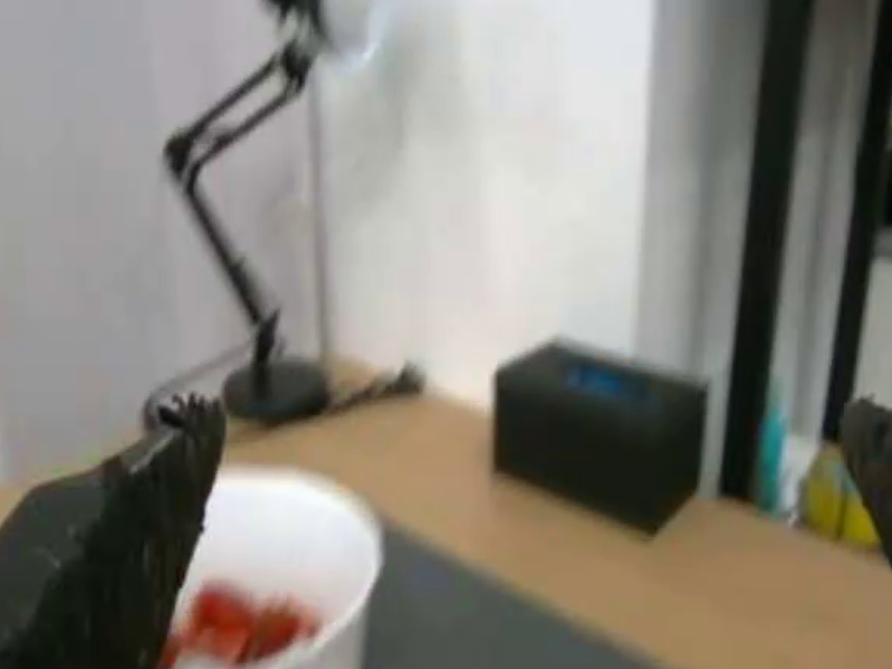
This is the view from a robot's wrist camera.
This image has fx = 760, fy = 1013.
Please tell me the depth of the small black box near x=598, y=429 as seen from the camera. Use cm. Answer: Approximately 75.4 centimeters
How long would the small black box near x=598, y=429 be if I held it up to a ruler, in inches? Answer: Approximately 8.8 inches
